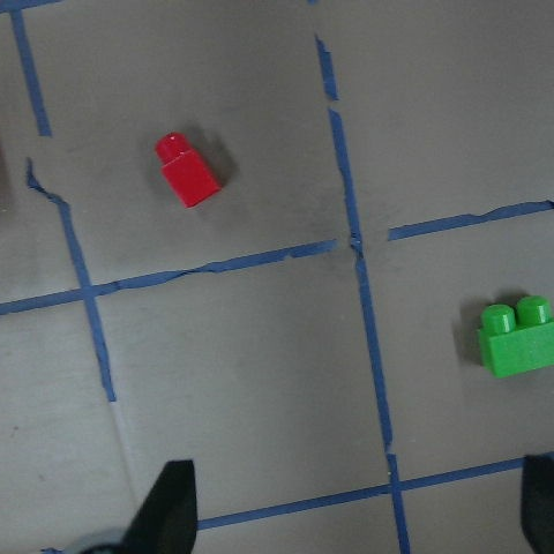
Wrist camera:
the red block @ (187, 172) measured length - 58mm
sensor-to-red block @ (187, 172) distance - 421mm
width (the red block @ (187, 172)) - 32mm
